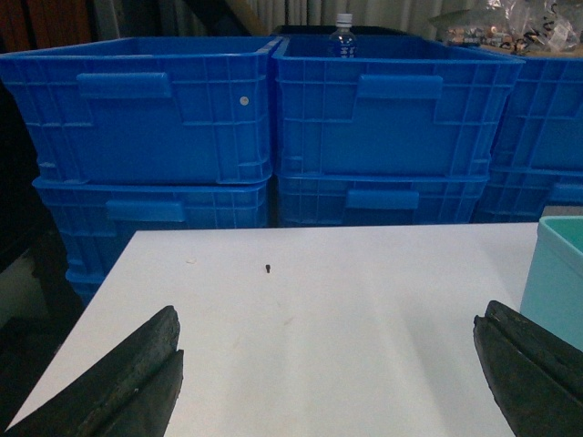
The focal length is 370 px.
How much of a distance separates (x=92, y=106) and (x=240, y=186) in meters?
0.196

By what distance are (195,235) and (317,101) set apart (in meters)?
0.236

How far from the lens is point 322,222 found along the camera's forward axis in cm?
56.2

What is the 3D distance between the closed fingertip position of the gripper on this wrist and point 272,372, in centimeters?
23.0

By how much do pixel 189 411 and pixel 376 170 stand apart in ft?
1.243

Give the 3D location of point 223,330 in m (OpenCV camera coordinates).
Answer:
(-0.073, 0.096, 0.348)

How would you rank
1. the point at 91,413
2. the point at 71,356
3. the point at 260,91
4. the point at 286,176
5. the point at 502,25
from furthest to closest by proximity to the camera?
the point at 502,25
the point at 286,176
the point at 260,91
the point at 71,356
the point at 91,413

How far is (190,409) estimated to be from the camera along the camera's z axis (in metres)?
0.278

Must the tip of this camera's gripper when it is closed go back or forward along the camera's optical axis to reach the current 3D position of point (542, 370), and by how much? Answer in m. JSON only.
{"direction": "back", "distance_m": 0.021}

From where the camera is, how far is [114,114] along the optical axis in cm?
43.7

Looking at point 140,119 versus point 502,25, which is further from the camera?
point 502,25

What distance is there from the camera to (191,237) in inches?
19.10

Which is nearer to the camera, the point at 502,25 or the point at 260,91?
the point at 260,91

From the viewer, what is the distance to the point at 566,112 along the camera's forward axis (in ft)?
1.677

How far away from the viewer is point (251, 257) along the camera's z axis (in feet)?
1.473

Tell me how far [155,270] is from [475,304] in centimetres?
35.2

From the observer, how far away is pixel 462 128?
488mm

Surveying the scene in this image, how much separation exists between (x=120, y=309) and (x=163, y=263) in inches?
3.08

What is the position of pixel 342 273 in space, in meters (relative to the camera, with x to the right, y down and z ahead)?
(0.047, 0.051, 0.424)

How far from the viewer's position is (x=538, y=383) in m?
0.080

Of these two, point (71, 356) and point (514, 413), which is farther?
point (71, 356)

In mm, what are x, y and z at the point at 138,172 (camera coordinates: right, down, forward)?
(-213, -74, 479)

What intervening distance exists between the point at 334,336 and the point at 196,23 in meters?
1.236

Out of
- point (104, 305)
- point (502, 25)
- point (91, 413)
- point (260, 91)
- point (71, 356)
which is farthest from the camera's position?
point (502, 25)

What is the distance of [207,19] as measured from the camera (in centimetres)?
117.3

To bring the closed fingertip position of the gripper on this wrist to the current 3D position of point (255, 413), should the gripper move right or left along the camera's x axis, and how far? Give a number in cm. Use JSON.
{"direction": "left", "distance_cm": 4.3}

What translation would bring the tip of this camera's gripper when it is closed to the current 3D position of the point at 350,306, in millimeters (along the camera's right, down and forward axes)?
(41, 56, 278)
